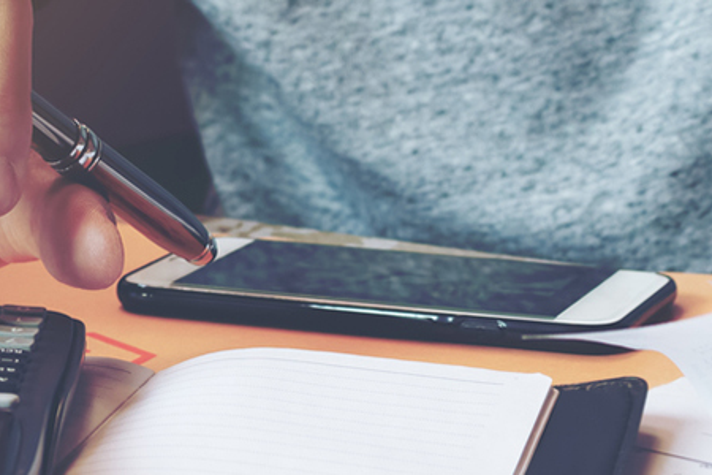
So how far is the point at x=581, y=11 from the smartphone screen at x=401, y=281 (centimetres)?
Going straight from the point at x=581, y=11 to the smartphone screen at x=401, y=281 covers 15.9 centimeters.
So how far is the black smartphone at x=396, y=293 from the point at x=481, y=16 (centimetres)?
Going straight from the black smartphone at x=396, y=293 to the point at x=481, y=16 covers 16.9 centimeters.
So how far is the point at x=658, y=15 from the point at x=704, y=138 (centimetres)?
Going straight from the point at x=658, y=15 to the point at x=704, y=138 covers 4.5 centimeters.
